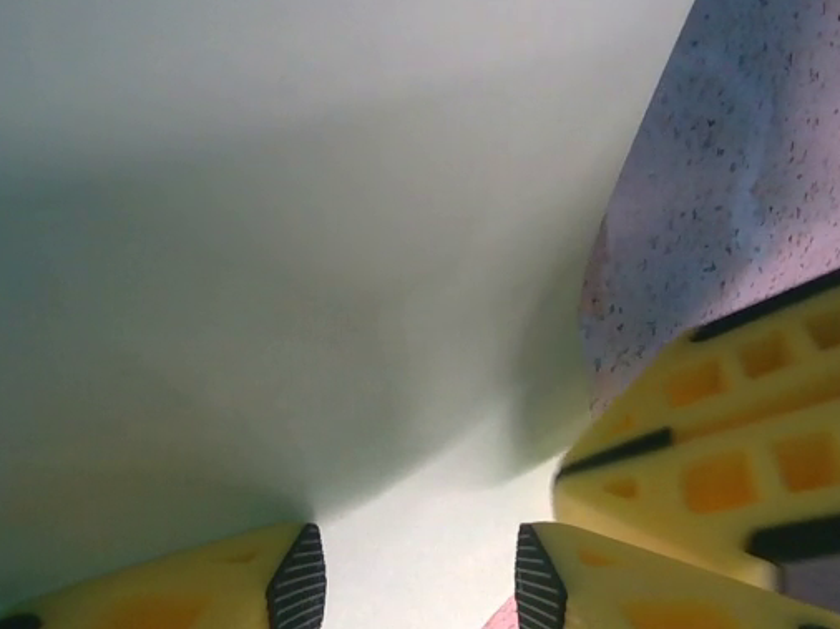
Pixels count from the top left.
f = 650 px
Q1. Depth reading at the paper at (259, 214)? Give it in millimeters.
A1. The depth is 74 mm.

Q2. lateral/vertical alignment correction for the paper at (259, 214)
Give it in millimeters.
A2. Correction is 18 mm to the left and 49 mm up.

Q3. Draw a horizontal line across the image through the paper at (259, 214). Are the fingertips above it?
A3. No.

